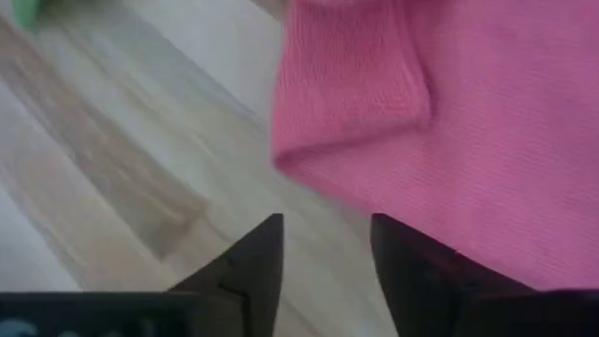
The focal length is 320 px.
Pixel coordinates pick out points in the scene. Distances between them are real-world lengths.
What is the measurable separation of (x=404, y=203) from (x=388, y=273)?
0.191 feet

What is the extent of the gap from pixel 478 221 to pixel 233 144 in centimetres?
12.0

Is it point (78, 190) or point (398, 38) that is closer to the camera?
point (398, 38)

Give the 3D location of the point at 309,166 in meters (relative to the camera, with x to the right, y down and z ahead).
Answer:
(0.005, -0.001, 0.153)

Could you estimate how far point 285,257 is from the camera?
15.5 cm

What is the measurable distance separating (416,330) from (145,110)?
176 mm

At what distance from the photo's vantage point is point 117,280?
174 millimetres

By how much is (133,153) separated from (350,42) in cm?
13.3

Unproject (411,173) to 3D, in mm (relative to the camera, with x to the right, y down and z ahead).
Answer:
(50, 2, 145)

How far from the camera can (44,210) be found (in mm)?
191

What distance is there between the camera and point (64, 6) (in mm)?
210

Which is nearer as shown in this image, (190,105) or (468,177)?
(468,177)

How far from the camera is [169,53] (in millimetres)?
186

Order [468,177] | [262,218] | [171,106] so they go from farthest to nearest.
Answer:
1. [171,106]
2. [262,218]
3. [468,177]

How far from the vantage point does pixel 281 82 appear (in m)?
0.16

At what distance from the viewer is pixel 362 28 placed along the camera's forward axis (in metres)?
0.15

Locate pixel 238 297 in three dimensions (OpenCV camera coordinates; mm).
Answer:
(-11, 22, 55)

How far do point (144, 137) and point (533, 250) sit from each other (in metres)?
0.20

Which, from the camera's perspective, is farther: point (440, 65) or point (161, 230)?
point (161, 230)

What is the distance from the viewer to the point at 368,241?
0.484ft

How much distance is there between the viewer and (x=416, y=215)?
141 mm

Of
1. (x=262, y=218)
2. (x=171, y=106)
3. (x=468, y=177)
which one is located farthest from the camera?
(x=171, y=106)

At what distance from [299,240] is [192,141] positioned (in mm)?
79
